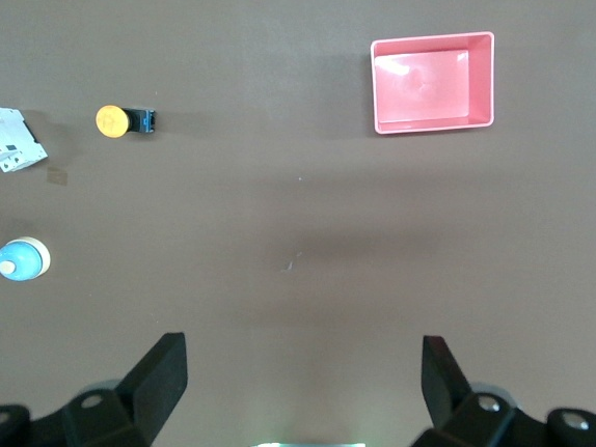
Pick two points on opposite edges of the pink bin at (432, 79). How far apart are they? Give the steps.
Physical span ≈ 15.2 cm
Edge pixels: (373, 86), (492, 79)
Apparent span = √((492 - 373)² + (86 - 79)²) = 119 px
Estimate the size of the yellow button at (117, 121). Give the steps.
Physical span ≈ 4.1 cm
Edge pixels: (96, 121), (129, 121)
Apparent span = 129 - 96 = 33 px
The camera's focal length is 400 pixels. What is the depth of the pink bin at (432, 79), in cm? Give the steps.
Distance = focal length · physical span / apparent span = 400 · 15.2 / 119 = 51.1 cm
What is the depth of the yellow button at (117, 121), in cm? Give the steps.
Distance = focal length · physical span / apparent span = 400 · 4.1 / 33 = 49.7 cm
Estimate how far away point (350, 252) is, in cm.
59.9
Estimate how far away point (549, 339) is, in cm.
62.8
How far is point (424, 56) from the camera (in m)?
0.535
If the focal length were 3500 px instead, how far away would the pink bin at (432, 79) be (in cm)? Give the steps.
Distance = focal length · physical span / apparent span = 3500 · 15.2 / 119 = 447.1 cm
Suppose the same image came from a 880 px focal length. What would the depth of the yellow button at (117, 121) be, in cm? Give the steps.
Distance = focal length · physical span / apparent span = 880 · 4.1 / 33 = 109.3 cm
